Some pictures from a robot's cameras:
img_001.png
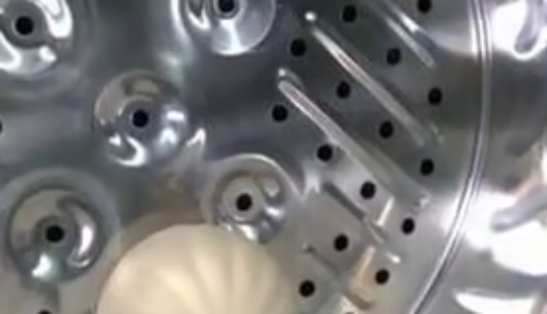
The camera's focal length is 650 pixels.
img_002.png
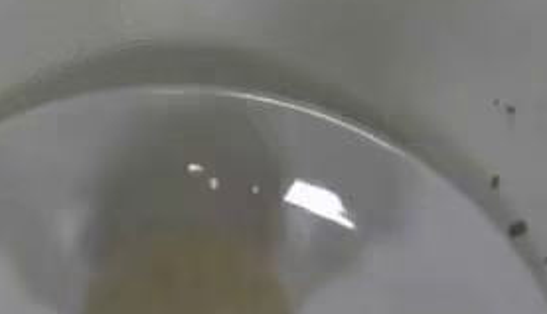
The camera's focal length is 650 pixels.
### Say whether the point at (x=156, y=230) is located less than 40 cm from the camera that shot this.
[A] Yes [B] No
A

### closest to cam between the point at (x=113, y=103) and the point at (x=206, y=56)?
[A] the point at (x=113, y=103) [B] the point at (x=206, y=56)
A

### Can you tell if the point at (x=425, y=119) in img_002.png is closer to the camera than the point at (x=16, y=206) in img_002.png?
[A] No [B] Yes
A

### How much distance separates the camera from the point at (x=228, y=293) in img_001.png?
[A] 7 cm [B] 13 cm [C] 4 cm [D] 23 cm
D

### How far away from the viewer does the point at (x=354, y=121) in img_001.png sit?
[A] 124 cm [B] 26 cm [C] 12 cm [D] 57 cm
B

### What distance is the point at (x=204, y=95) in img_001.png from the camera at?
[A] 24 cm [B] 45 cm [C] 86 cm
A

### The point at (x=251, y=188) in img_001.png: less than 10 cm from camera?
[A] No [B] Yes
A

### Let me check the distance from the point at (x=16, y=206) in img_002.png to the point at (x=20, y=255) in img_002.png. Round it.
2 cm

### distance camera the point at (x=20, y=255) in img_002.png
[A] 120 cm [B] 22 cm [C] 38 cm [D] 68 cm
B

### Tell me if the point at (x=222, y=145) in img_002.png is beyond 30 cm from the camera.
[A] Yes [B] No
B

